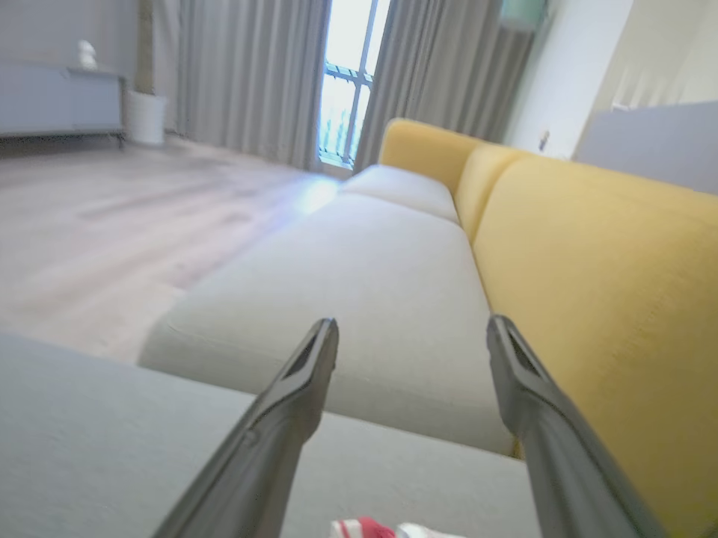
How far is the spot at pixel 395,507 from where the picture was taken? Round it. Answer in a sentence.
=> The distance between the camera and the spot at pixel 395,507 comes out to 1 foot.
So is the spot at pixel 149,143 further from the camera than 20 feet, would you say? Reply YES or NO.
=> NO
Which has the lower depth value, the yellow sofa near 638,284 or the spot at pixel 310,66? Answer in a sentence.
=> Between the yellow sofa near 638,284 and the spot at pixel 310,66, the one that comes first in depth is the yellow sofa near 638,284.
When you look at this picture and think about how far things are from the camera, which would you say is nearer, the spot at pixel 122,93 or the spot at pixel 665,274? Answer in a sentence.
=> Of the two, the spot at pixel 122,93 and the spot at pixel 665,274, the one nearest the camera is the spot at pixel 665,274.
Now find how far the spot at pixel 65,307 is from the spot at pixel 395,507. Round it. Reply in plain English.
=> Straight-line distance, the spot at pixel 395,507 to the spot at pixel 65,307: 4 feet.
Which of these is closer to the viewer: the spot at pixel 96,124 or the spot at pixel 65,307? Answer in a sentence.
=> Of the spot at pixel 96,124 and the spot at pixel 65,307, nearest the camera position is the spot at pixel 65,307.
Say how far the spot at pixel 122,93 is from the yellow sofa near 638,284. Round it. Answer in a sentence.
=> distance from the spot at pixel 122,93 to the yellow sofa near 638,284 is roughly 10 feet
